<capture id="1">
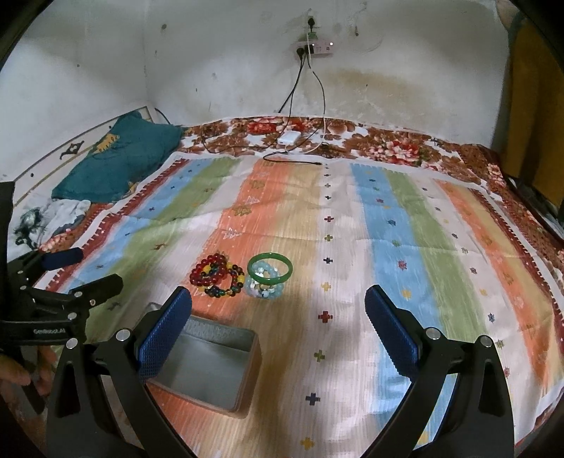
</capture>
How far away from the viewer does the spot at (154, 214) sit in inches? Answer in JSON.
{"answer_in": 19.6}
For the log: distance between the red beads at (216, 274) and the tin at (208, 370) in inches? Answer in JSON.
{"answer_in": 6.5}
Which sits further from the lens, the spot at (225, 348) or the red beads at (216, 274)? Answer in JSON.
{"answer": "red beads at (216, 274)"}
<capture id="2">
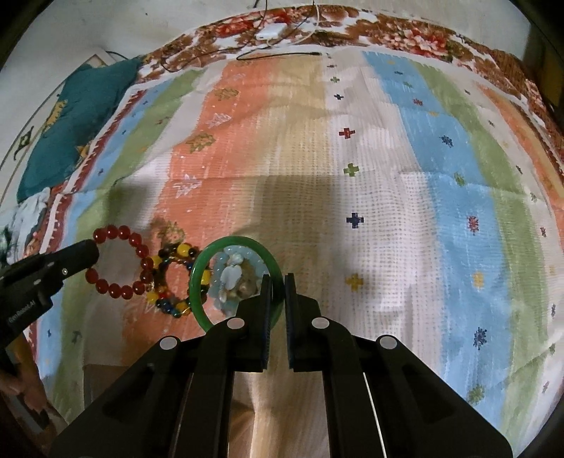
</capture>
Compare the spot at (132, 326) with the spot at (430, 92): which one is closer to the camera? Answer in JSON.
{"answer": "spot at (132, 326)"}
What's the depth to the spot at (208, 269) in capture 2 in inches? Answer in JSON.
{"answer_in": 7.6}
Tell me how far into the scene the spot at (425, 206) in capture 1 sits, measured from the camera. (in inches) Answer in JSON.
{"answer_in": 19.7}
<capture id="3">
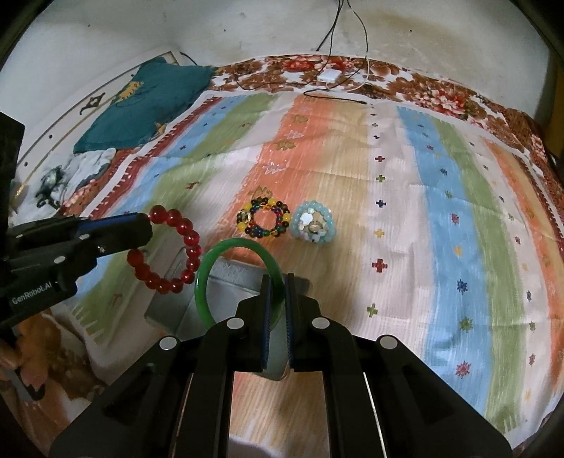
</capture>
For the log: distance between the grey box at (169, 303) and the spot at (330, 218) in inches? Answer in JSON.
{"answer_in": 9.1}
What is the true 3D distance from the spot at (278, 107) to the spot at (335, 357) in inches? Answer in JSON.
{"answer_in": 24.6}
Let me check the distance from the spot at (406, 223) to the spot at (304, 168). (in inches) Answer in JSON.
{"answer_in": 7.9}
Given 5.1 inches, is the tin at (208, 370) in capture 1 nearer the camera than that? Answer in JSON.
{"answer": false}
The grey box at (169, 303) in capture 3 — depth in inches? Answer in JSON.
{"answer_in": 7.2}
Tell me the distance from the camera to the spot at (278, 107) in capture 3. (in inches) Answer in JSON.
{"answer_in": 21.6}
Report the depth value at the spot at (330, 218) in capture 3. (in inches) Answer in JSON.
{"answer_in": 12.0}
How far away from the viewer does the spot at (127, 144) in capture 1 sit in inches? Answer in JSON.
{"answer_in": 27.7}
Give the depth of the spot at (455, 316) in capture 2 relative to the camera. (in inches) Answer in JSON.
{"answer_in": 5.3}
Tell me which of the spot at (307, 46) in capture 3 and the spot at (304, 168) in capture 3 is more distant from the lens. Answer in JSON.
{"answer": "spot at (307, 46) in capture 3"}
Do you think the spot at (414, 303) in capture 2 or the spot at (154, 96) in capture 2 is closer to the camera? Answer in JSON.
{"answer": "spot at (414, 303) in capture 2"}
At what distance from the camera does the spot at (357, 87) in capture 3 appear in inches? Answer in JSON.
{"answer_in": 24.3}
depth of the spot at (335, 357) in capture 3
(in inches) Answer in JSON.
{"answer_in": 2.4}
